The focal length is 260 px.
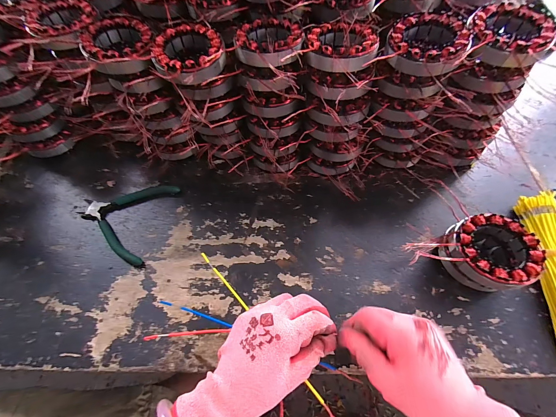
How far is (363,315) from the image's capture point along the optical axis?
0.251m

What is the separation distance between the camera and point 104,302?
0.336 m

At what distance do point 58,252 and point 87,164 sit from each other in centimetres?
18.0

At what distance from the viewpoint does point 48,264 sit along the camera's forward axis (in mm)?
366

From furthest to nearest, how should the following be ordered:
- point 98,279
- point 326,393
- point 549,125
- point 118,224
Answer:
1. point 326,393
2. point 549,125
3. point 118,224
4. point 98,279

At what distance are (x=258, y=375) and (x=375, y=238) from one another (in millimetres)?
242

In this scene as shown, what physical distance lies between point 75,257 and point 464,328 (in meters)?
0.517

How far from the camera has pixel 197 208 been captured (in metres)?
0.411

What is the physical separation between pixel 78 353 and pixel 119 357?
0.166ft

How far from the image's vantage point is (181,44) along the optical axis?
1.105 ft

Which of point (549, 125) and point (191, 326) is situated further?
point (549, 125)

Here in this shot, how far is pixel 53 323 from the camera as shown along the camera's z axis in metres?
0.316

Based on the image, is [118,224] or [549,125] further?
[549,125]

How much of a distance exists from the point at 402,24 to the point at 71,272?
53.5 centimetres

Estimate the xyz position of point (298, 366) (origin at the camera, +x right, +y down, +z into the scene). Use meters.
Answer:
(0.019, 0.145, 0.240)

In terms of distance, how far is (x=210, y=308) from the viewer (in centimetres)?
32.8

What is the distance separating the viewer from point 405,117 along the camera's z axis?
0.342 meters

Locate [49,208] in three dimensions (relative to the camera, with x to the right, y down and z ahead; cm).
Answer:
(-36.3, 0.0, 41.4)

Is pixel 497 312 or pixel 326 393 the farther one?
pixel 326 393

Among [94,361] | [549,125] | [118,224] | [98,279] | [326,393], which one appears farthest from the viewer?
[326,393]

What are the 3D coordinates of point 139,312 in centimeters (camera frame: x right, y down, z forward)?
(-17.5, 13.2, 33.0)

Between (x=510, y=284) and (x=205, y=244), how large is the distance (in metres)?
0.368

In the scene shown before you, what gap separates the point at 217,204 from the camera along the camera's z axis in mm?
414
